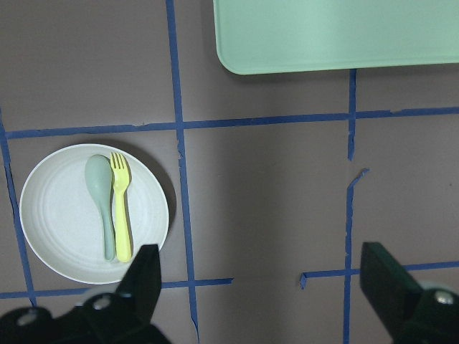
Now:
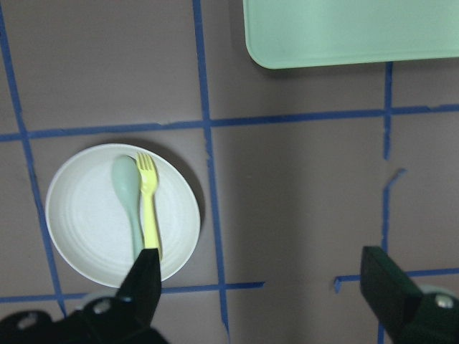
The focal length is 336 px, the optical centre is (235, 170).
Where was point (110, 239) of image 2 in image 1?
[83, 237]
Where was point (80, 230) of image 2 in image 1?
[54, 227]
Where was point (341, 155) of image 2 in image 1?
[308, 157]
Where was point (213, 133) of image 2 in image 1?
[185, 134]
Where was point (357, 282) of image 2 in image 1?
[323, 278]
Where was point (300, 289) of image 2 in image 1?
[270, 287]
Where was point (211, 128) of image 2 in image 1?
[184, 130]
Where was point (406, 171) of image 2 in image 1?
[369, 171]
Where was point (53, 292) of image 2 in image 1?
[25, 289]
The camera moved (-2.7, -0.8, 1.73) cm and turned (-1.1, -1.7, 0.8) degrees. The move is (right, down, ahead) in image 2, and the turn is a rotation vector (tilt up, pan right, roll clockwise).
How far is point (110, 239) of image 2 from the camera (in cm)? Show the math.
Match in image 1: (83, 237)
Lens distortion: small
Without the rotation = (83, 237) rotated by (1.1, 1.7, -0.8) degrees = (96, 232)
Parallax in x = 96 − 110 = -14 px
Pixels from centre = 96 − 235 = -139 px
Depth = (focal length × move right − pixels from centre × move ahead) / parallax = (336 × (-2.7) − (-139) × 1.73) / (-14) = (-907.2 − (-240.47)) / (-14) = -666.73 / (-14) = 47.6 cm
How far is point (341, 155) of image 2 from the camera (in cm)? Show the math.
Match in image 1: (308, 157)
Lens distortion: small
Without the rotation = (308, 157) rotated by (1.1, 1.7, -0.8) degrees = (318, 149)
Parallax in x = 318 − 341 = -23 px
Pixels from centre = 318 − 235 = 83 px
Depth = (focal length × move right − pixels from centre × move ahead) / parallax = (336 × (-2.7) − 83 × 1.73) / (-23) = (-907.2 − 143.59) / (-23) = -1050.79 / (-23) = 45.7 cm
